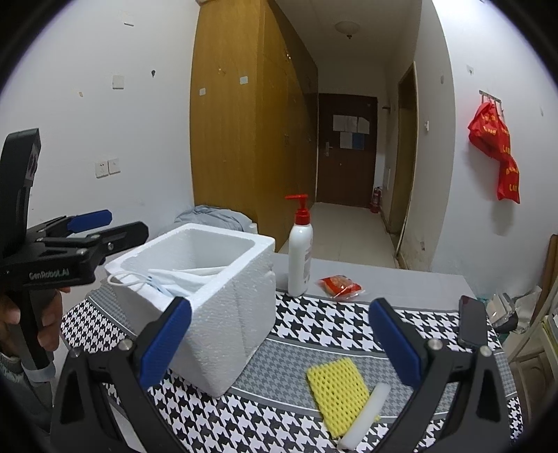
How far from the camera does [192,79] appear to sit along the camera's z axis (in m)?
1.251

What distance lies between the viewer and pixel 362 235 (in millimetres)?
2575

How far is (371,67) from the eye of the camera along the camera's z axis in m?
2.540

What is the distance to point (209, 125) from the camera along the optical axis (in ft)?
4.524

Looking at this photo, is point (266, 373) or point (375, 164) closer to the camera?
point (266, 373)

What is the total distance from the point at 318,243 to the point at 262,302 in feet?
6.967

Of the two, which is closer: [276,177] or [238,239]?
[238,239]

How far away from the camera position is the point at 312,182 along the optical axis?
344.5 centimetres

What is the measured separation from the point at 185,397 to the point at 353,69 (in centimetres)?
426.1

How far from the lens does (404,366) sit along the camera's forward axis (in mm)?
64

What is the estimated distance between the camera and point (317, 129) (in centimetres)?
336.9

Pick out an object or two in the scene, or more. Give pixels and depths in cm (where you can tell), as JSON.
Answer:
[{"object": "yellow mesh sponge", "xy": [337, 391]}, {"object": "white foam stick", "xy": [364, 416]}, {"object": "houndstooth cloth", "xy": [313, 324], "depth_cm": 34.9}]

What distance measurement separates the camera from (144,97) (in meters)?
0.939

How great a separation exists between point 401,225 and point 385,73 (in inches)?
104.86

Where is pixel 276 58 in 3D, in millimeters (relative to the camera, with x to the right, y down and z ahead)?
(-21, -1519, 1336)

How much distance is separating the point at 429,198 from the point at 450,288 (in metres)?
1.182

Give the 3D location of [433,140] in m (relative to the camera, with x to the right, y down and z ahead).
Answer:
(1.126, -0.709, 1.138)

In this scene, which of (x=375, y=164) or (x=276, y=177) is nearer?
(x=276, y=177)
